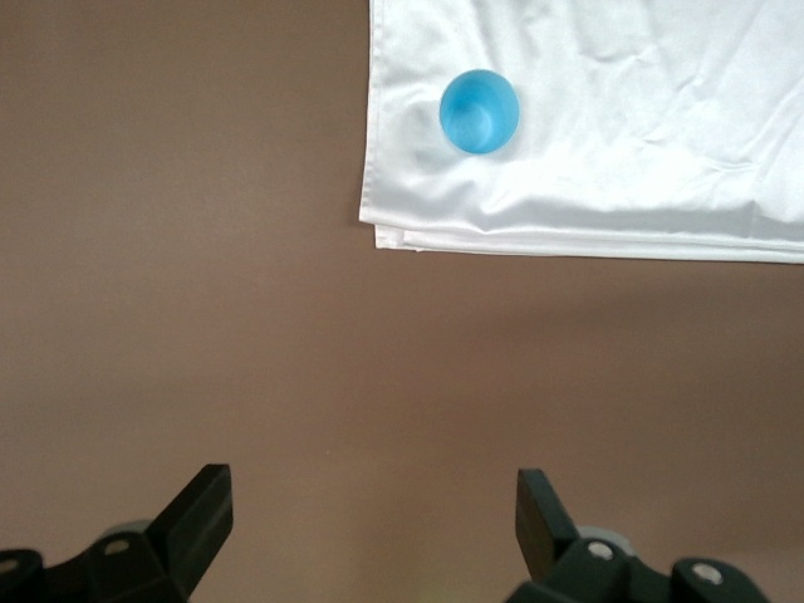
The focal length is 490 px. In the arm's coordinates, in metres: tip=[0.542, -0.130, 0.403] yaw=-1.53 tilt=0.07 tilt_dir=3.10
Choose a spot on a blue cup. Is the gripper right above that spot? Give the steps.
Blue cup: pixel (479, 103)
Where the gripper would land: (399, 305)
Error right in the image ≈ 0.086 m
Error up in the image ≈ 0.209 m
Image right, in the arm's axes = (cos(yaw), sin(yaw)) = (cos(-1.53), sin(-1.53)) = (0.041, -0.999)
Image up, in the arm's axes = (-sin(yaw), cos(yaw)) = (0.999, 0.041)
Move = error right × image right + error up × image up = 0.086 × (0.041, -0.999) + 0.209 × (0.999, 0.041) = (0.212, -0.077) m
New position = tip + move = (0.542, -0.130) + (0.212, -0.077) = (0.754, -0.207) m
Length of the move = √(0.212² + (-0.077)²) = 0.226 m
Lined up (within 0.02 m)? 0.226 ≥ 0.02, so no
